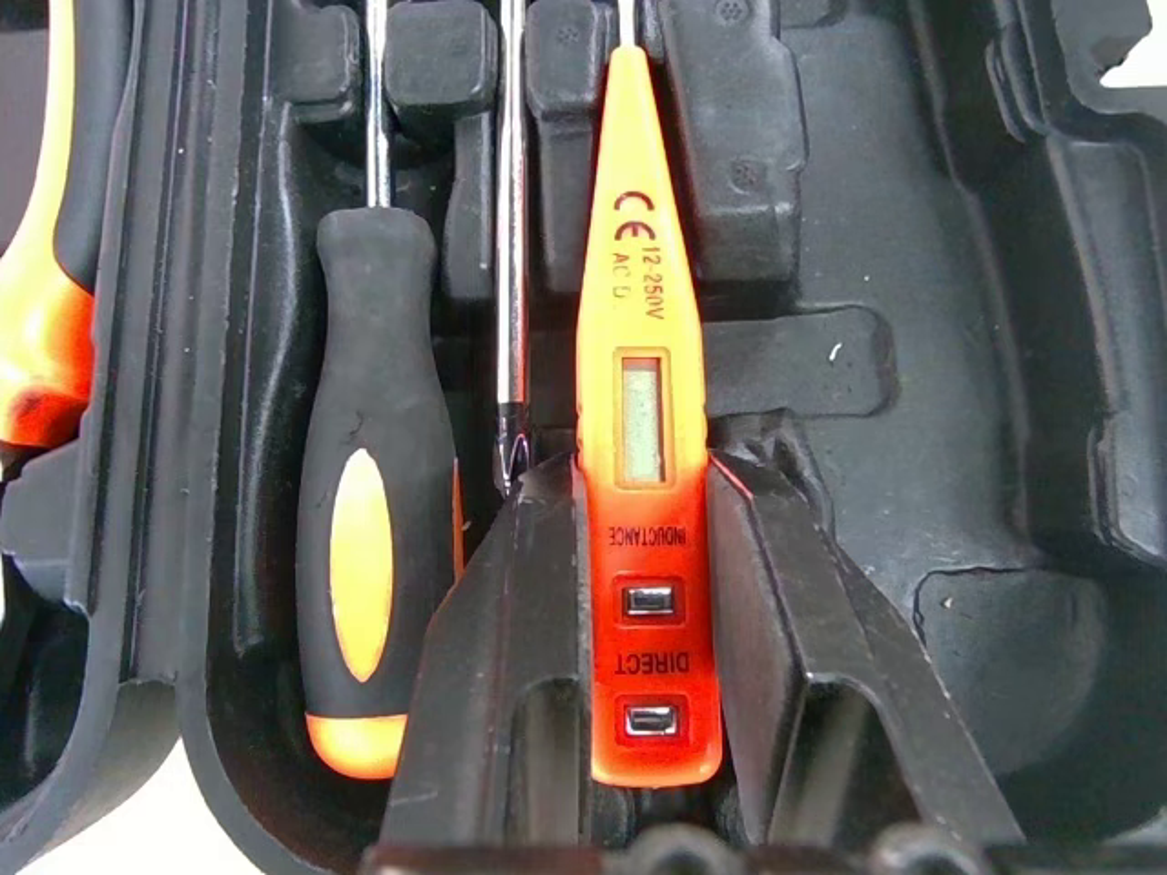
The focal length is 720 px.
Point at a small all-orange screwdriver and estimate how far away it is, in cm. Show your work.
Pixel: (639, 367)
Edges: (577, 396), (703, 391)
Size in the image = √((703 − 577)² + (396 − 391)²) = 126 px
True size ≈ 1.6 cm
Distance = focal length × true size / size in the image = 720 × 1.6 / 126 = 9.1 cm
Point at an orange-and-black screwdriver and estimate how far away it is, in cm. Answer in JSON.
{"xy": [374, 549], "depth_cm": 9.7}
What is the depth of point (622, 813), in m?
0.09
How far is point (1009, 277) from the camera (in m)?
0.12
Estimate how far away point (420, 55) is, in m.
0.11
